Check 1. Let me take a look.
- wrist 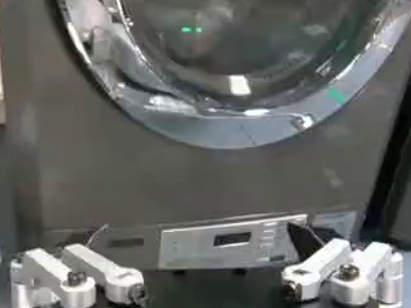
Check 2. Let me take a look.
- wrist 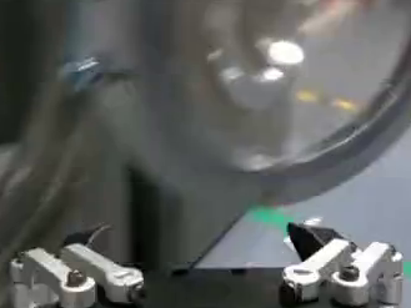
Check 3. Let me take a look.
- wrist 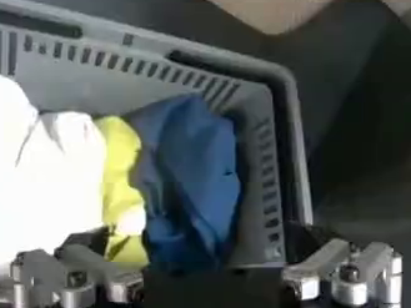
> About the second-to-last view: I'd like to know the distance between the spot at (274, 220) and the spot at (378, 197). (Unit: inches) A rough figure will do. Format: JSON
{"estimate_in": 14}
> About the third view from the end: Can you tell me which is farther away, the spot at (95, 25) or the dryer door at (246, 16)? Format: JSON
{"estimate": "dryer door at (246, 16)"}
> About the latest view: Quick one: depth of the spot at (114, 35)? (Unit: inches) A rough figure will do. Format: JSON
{"estimate_in": 17}
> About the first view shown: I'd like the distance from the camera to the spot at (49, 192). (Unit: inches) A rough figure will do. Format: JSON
{"estimate_in": 24}
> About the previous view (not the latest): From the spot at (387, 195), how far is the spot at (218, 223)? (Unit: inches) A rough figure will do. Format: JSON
{"estimate_in": 23}
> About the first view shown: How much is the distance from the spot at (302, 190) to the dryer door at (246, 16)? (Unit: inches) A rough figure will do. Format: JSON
{"estimate_in": 14}
